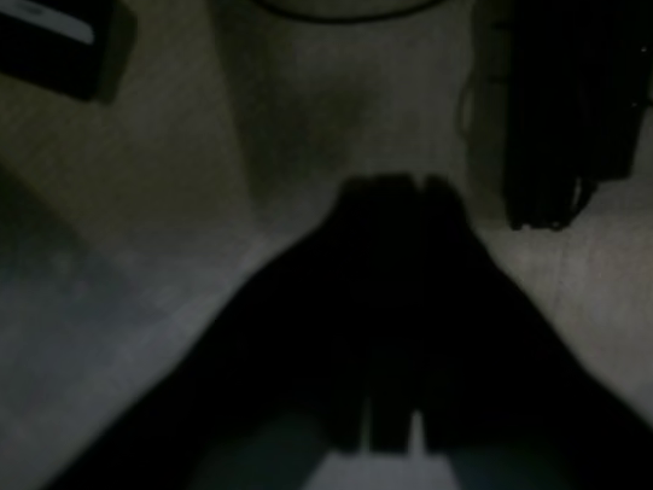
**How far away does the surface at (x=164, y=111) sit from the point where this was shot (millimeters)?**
872

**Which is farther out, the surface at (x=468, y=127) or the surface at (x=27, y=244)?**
surface at (x=27, y=244)

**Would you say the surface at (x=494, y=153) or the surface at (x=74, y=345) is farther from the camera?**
surface at (x=74, y=345)

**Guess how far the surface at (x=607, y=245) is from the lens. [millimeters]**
975

